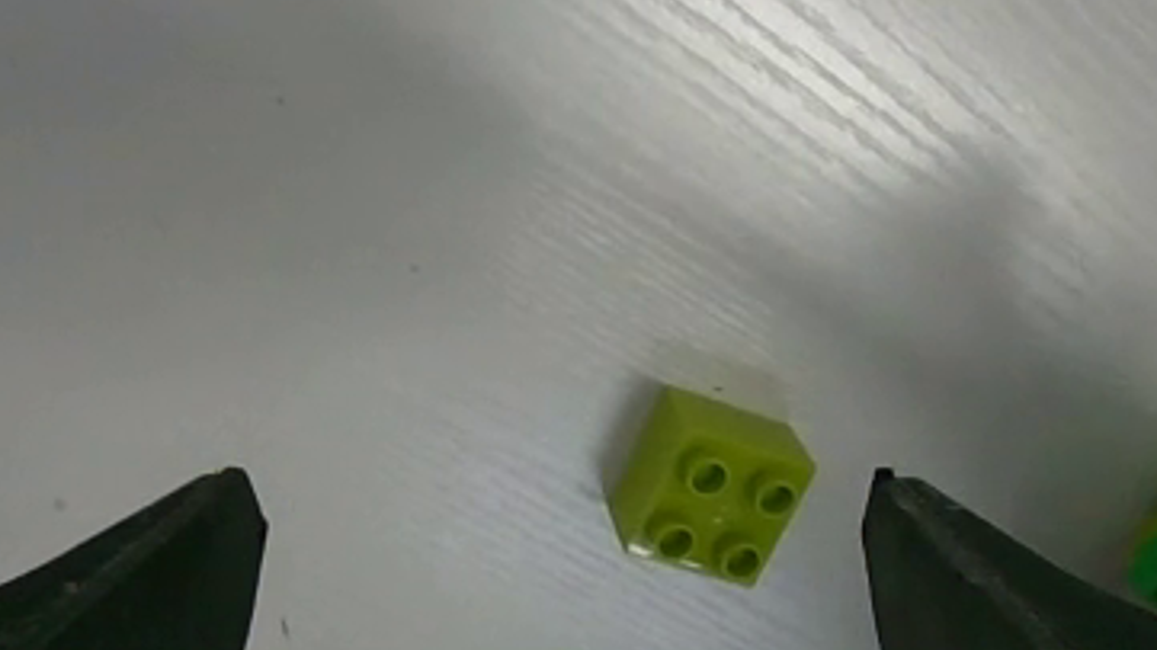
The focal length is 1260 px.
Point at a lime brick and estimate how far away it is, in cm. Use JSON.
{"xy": [713, 485], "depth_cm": 25.4}
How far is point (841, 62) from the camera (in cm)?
24.4
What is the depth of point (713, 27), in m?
0.24
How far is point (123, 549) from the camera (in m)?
0.12
